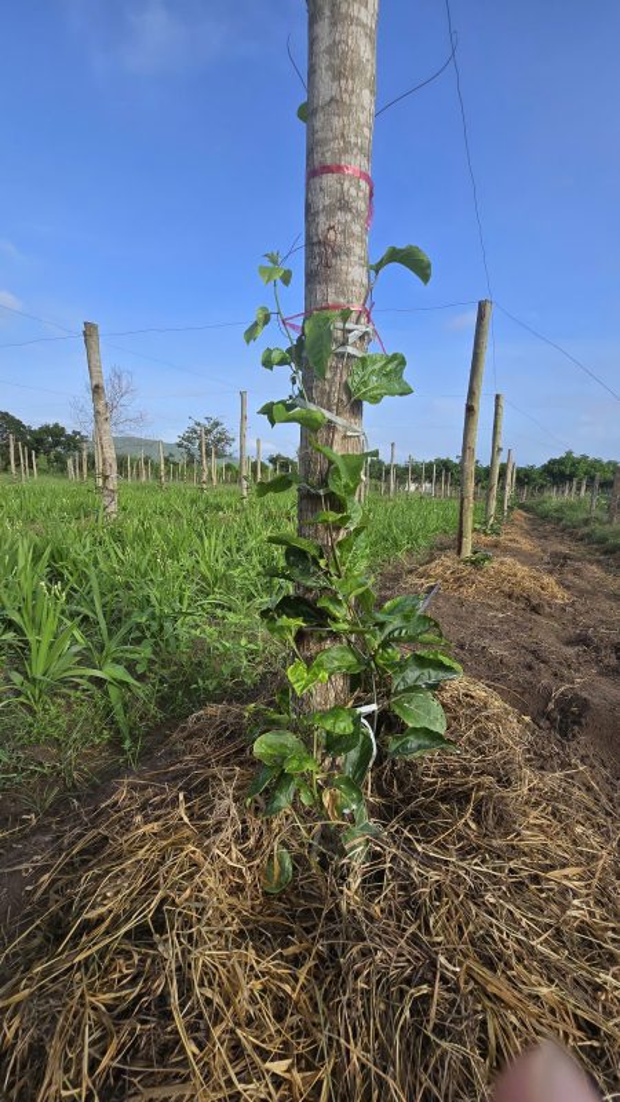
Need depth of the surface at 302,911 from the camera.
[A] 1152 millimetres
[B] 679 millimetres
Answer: [A]
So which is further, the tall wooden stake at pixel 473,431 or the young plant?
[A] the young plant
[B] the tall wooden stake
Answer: [B]
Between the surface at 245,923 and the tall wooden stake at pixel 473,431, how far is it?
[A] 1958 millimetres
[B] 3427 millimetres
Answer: [B]
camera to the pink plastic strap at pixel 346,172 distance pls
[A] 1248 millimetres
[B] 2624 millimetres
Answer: [A]
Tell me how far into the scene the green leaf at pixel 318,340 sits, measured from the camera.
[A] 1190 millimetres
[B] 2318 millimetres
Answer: [A]
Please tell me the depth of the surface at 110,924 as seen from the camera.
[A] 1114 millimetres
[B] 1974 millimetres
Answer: [A]
